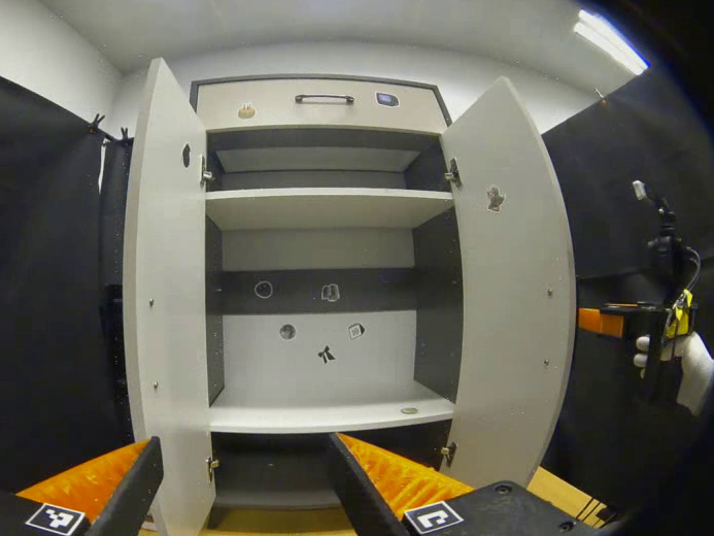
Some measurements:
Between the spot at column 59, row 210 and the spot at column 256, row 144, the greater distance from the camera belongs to the spot at column 59, row 210.
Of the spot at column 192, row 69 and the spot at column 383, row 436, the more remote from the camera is the spot at column 192, row 69.
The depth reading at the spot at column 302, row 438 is 70.7 centimeters.
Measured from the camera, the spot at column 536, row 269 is 38.6 centimeters away.
